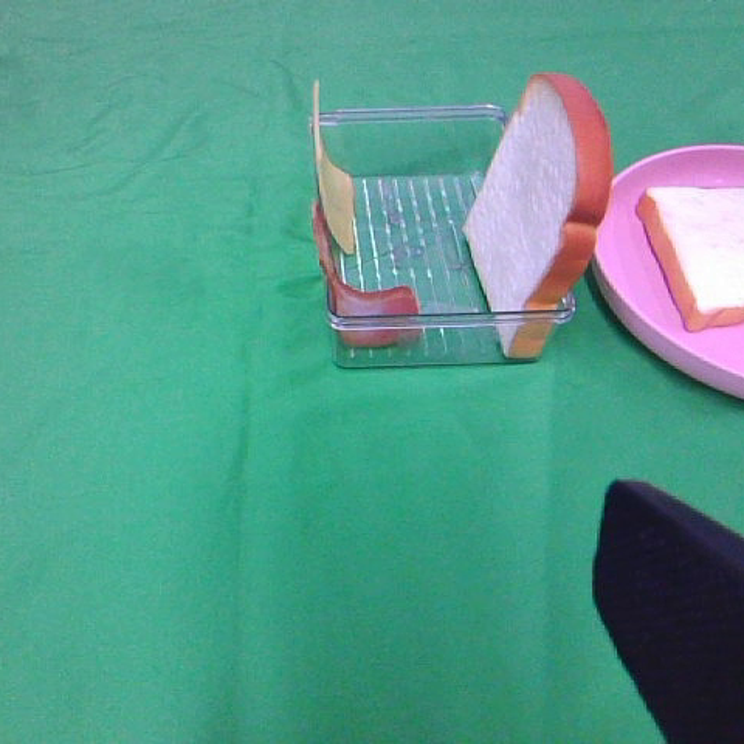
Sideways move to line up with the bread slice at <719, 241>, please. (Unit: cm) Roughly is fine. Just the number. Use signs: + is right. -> 26
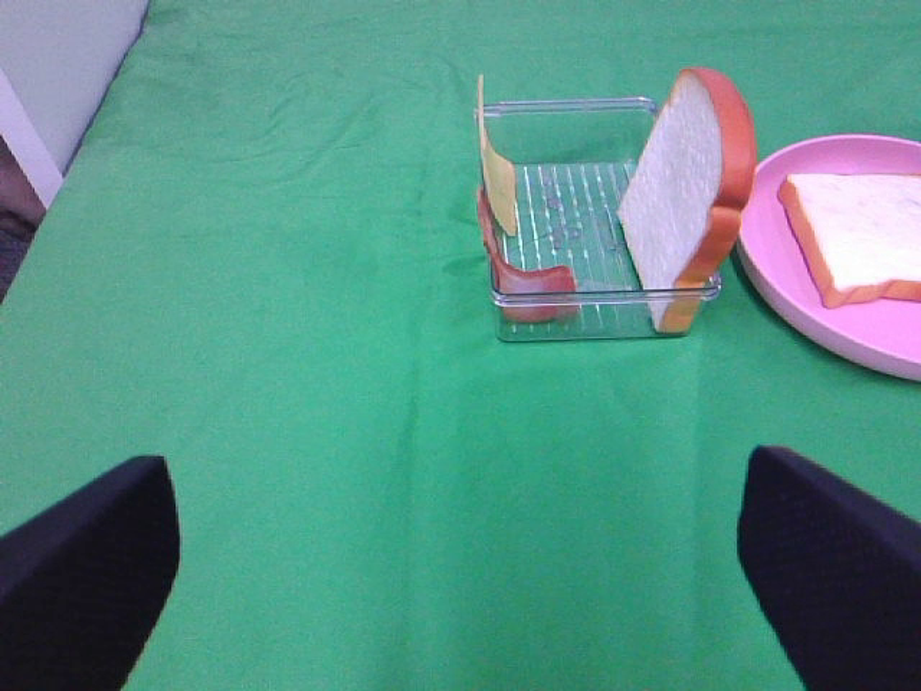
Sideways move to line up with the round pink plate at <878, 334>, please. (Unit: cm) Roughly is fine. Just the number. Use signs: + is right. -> 26
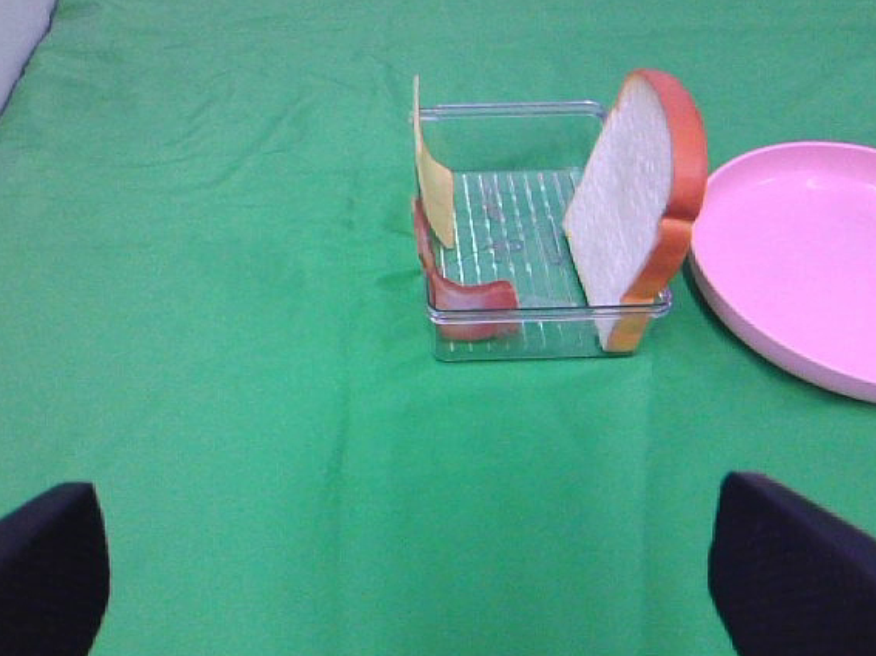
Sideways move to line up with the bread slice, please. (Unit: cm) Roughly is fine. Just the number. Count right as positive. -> 12
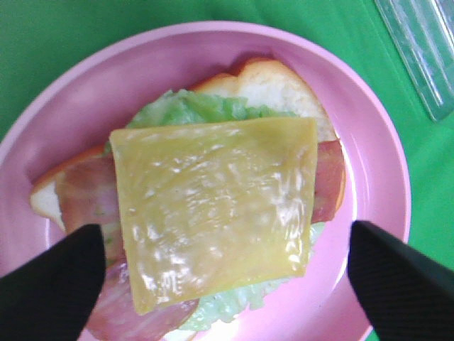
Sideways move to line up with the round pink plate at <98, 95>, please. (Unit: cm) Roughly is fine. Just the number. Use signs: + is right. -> -5
